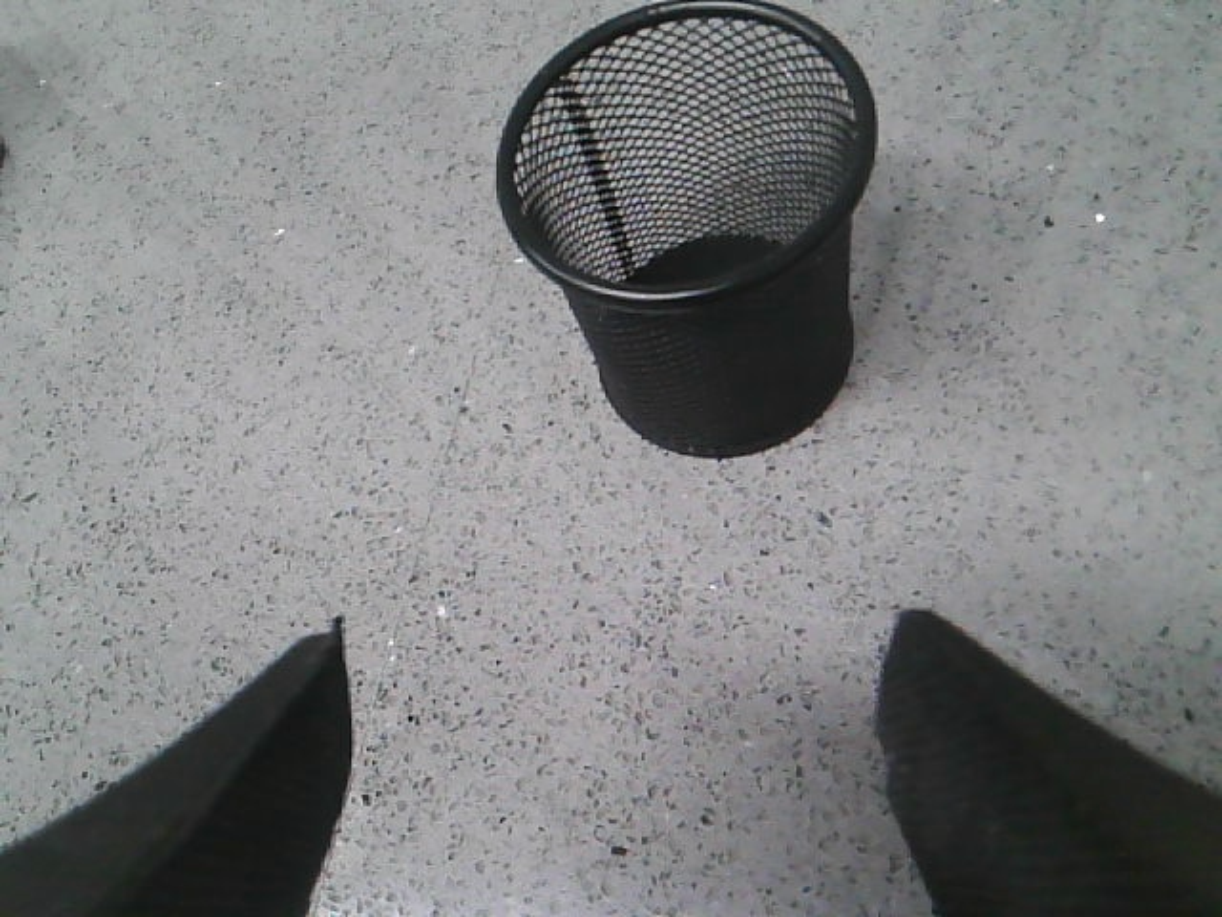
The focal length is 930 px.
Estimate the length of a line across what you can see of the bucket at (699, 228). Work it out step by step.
Physical span ~ 8.5 cm
Edges: (498, 203), (851, 242)
Span in the image = sqrt((851 - 498)**2 + (242 - 203)**2) = 355 px
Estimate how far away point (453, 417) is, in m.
0.31
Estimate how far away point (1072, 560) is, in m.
0.25
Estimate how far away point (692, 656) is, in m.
0.26
